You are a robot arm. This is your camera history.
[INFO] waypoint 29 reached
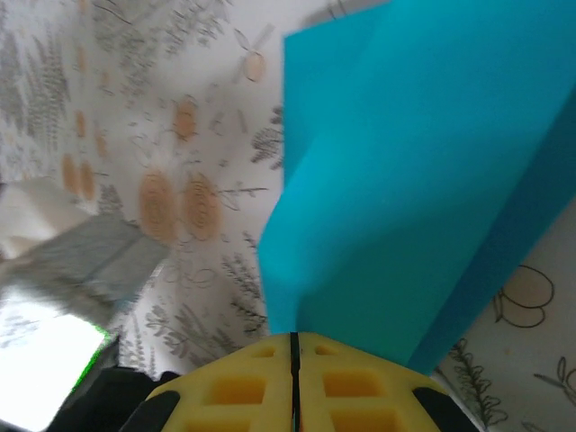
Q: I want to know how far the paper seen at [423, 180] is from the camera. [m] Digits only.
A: 0.064
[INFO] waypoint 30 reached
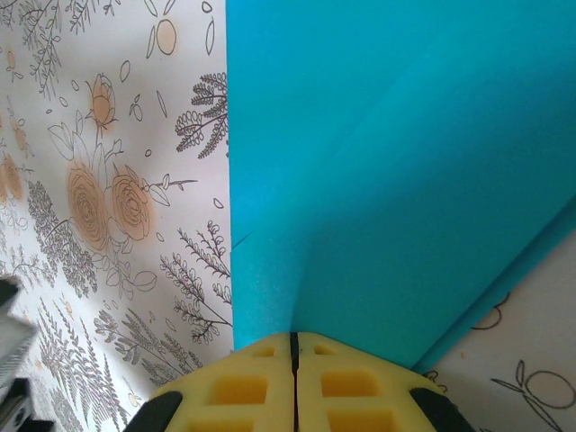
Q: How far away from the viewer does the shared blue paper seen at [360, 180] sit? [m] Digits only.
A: 0.071
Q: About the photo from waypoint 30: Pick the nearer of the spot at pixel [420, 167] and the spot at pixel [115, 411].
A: spot at pixel [420, 167]
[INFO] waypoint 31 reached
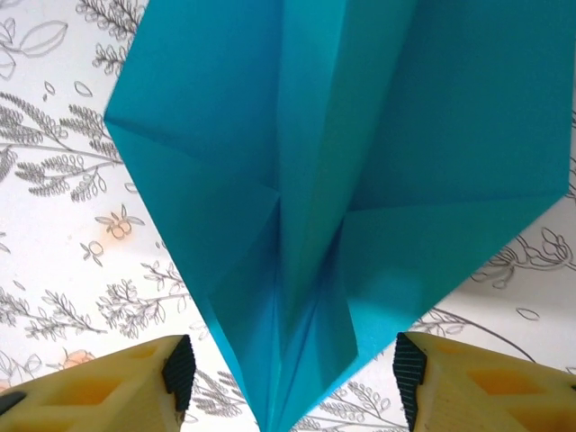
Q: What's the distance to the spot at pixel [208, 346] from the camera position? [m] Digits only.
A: 0.135
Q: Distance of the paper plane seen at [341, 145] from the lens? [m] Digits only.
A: 0.078
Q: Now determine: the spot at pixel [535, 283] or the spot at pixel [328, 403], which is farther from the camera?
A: spot at pixel [328, 403]
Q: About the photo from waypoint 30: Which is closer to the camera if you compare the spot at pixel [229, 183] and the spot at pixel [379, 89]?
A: spot at pixel [379, 89]
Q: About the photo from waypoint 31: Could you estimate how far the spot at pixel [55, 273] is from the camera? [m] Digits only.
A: 0.141
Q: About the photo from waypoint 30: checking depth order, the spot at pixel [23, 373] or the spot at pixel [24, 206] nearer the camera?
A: spot at pixel [24, 206]
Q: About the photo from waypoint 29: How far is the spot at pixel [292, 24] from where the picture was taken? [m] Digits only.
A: 0.103
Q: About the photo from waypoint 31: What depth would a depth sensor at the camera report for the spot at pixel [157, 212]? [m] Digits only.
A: 0.083
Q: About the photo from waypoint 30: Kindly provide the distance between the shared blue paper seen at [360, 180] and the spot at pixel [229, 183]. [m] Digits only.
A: 0.039
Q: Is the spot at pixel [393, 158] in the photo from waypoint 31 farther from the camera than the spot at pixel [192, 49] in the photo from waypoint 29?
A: nope
